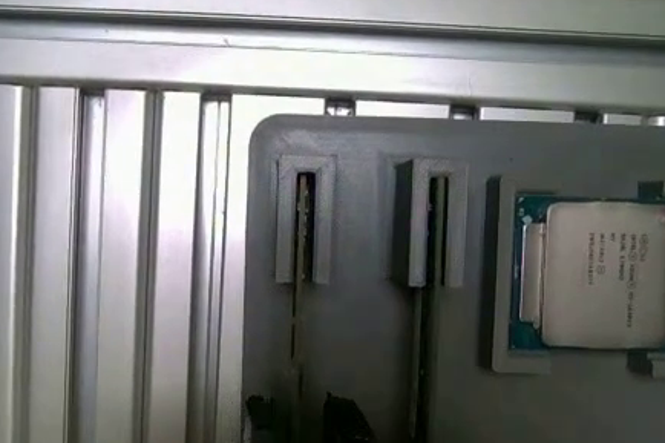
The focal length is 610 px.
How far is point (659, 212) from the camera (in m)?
0.171
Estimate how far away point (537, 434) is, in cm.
18.6
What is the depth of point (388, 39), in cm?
19.2
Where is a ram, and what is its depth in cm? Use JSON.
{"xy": [299, 258], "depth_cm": 15.9}
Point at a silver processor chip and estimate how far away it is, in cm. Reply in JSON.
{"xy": [609, 275], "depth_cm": 17.1}
